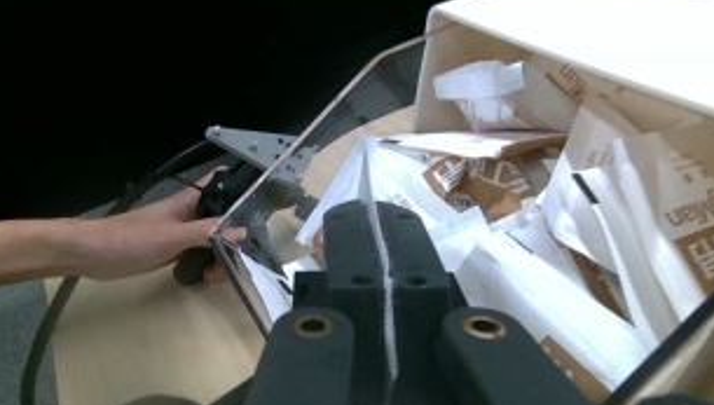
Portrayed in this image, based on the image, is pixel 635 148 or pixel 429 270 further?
pixel 635 148

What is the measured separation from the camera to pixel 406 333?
7.9cm

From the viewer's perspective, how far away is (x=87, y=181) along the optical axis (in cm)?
47.8

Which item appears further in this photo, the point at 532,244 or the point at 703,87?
the point at 532,244

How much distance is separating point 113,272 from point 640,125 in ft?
1.138

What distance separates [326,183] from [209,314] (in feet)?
0.859

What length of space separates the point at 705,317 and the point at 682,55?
79 millimetres

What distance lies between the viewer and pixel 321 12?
1.888 feet

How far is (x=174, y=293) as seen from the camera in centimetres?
44.1

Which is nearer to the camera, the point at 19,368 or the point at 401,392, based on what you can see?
the point at 401,392

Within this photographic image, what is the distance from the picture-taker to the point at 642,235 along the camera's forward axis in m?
0.136

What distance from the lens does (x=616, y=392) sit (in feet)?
0.289

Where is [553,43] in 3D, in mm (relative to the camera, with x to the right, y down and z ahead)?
(58, -48, 157)

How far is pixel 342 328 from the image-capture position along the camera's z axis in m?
0.069

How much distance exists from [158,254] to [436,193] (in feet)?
0.849

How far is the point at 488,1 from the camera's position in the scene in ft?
0.632

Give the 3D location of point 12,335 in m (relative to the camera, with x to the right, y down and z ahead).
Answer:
(-0.973, 0.377, 1.360)
